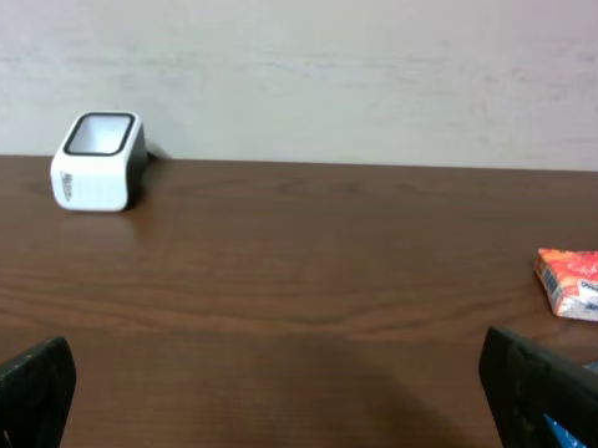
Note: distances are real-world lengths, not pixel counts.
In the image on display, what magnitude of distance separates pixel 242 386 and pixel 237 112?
1.348 ft

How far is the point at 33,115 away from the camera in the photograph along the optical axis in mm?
571

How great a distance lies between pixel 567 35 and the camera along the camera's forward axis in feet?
1.79

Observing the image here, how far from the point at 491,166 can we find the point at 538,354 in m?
0.62

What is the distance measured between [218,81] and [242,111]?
0.05 m

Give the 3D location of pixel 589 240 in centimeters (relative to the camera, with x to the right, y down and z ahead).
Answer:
(31.9, 1.9, 46.7)

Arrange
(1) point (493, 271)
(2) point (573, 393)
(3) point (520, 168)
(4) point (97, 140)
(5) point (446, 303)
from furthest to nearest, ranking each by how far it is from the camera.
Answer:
(3) point (520, 168) > (4) point (97, 140) > (1) point (493, 271) > (5) point (446, 303) > (2) point (573, 393)

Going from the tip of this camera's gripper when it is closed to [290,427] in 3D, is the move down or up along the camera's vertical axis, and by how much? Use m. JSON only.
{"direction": "down", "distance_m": 0.094}

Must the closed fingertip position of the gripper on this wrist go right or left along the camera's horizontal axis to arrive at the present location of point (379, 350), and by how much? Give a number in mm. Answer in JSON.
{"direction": "right", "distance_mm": 68}

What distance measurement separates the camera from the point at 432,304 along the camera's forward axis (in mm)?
362

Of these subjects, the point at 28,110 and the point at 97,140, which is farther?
the point at 28,110

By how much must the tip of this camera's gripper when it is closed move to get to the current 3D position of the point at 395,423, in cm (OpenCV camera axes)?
(6.8, 9.3, 16.7)

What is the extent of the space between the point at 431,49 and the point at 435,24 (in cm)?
3.0

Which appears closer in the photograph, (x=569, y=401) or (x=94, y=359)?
(x=569, y=401)

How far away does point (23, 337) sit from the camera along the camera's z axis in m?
0.30

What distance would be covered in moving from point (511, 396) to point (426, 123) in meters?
0.56

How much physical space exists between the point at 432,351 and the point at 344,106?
0.38 meters

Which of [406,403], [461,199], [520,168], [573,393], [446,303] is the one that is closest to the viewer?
[573,393]

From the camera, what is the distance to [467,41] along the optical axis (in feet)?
1.79

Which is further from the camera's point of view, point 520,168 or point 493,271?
point 520,168

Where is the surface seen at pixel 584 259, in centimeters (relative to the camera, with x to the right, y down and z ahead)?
(25.6, 3.2, 38.1)

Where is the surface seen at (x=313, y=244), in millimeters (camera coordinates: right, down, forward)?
(14, 22, 431)

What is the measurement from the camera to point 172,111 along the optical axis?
57.4 cm

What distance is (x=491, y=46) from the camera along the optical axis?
54.9cm

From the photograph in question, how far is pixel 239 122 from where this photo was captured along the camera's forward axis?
1.928 ft

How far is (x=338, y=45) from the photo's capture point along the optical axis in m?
0.54

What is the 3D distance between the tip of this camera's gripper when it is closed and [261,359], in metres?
0.21
